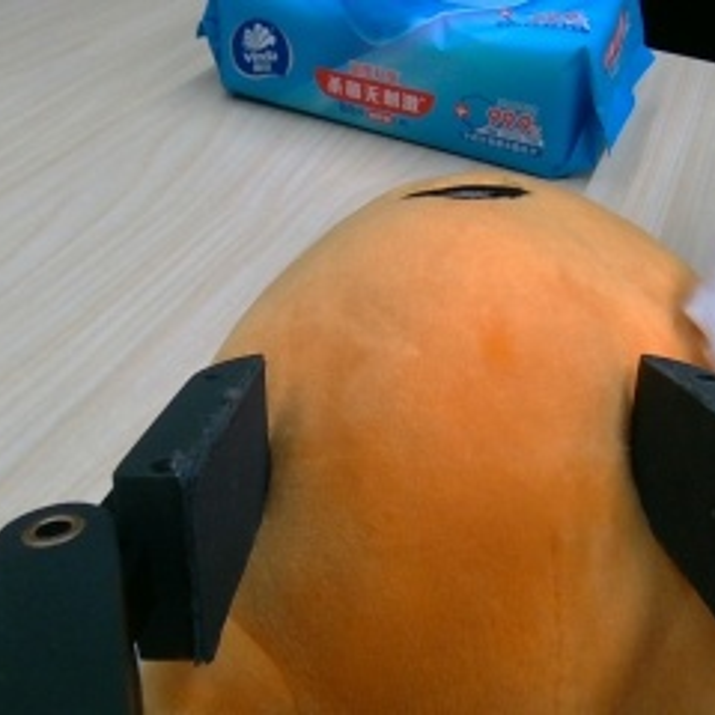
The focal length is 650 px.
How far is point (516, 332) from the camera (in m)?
0.096
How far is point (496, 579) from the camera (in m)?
0.088
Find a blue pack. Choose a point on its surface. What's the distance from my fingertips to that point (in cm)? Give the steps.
Where the fingertips would meet: pixel (448, 400), depth ≈ 11.4 cm
Blue pack: pixel (493, 81), depth ≈ 28.1 cm
Ahead = object depth − fingertip depth = 28.1 − 11.4 = 16.7 cm
Right of the fingertips ≈ 3.4 cm
Down from the fingertips ≈ -12.8 cm
Total distance = √(ahead² + right² + down²) = √(16.7² + 3.4² + (-12.8)²) = 21.3 cm
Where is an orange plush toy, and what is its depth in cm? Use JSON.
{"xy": [466, 588], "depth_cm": 8.8}
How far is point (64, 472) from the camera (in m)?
0.193
